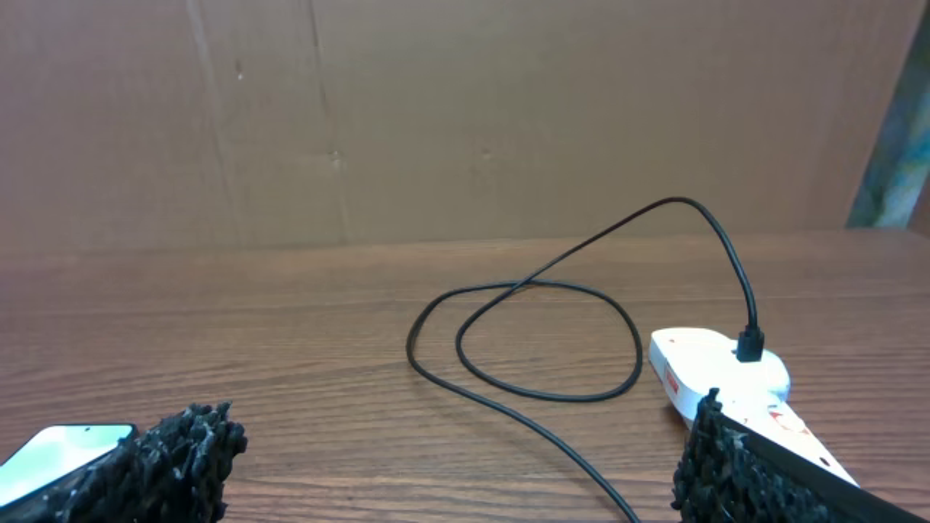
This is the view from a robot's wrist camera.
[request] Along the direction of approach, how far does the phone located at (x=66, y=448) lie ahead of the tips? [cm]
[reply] 16.7 cm.
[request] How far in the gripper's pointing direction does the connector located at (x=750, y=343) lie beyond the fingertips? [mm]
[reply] 173 mm.
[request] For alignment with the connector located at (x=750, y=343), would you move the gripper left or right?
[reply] Right.
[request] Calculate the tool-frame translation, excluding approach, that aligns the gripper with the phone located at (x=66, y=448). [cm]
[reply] Left 27.6 cm and down 18.3 cm.
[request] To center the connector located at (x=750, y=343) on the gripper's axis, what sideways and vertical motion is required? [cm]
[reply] Right 17.9 cm and down 9.8 cm.
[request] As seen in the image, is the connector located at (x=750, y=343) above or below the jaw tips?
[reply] Above.
